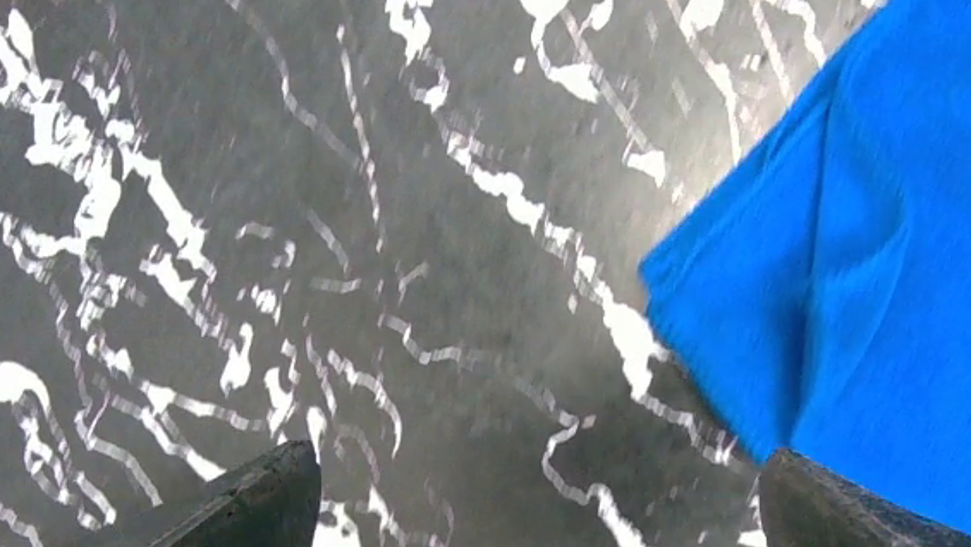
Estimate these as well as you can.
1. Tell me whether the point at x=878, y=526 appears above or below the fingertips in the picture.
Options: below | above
below
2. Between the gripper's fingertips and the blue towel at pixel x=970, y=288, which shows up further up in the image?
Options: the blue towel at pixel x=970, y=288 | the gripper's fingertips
the blue towel at pixel x=970, y=288
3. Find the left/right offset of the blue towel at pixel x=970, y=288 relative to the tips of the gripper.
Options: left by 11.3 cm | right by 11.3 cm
right by 11.3 cm
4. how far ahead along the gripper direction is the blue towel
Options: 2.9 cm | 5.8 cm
5.8 cm
